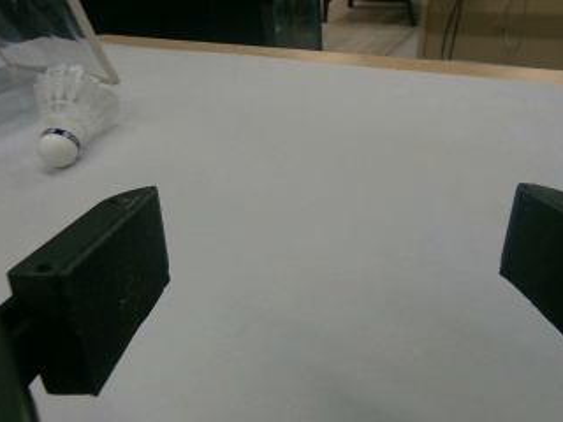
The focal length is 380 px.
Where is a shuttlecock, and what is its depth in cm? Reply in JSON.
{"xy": [71, 109], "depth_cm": 30.0}
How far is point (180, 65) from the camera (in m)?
0.463
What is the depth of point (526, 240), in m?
0.089
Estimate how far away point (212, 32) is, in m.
1.523
